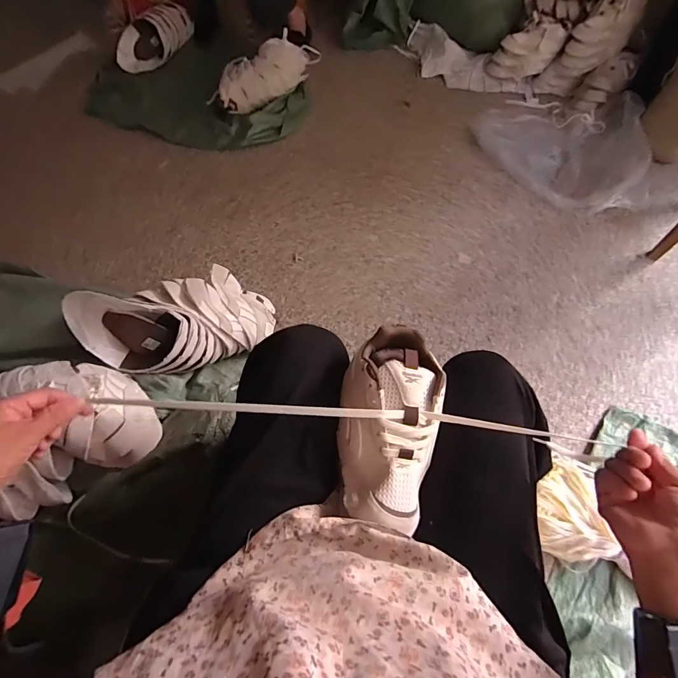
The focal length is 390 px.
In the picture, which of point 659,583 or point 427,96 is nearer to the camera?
point 659,583

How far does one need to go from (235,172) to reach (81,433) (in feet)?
3.004

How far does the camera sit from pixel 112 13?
1691 millimetres

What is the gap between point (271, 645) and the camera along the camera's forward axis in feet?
0.749

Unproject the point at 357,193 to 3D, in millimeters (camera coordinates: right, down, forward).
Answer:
(57, -442, 1180)

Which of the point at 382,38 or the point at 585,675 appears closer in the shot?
the point at 585,675

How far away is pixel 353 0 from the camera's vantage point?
1.618m

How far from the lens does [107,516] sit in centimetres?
61.2

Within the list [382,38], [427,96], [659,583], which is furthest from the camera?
[382,38]

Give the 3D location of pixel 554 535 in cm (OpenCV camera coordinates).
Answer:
(39.2, 35.8, 70.7)

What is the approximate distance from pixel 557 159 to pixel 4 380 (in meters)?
1.543

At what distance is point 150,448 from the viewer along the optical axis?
65.6 cm

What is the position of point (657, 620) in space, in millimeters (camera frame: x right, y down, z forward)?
(222, 197, 271)

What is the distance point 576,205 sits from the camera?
1.144 metres

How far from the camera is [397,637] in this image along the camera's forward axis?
0.861 feet

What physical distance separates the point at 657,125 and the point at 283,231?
119.1 centimetres

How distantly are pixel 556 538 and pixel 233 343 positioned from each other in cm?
72.8

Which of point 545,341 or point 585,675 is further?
point 545,341

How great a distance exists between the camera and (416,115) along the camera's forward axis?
1.357 m

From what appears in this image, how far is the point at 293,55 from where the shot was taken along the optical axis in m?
1.356

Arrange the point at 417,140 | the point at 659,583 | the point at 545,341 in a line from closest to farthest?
the point at 659,583
the point at 545,341
the point at 417,140

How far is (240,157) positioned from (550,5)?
4.123 ft

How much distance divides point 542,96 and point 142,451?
170.1cm
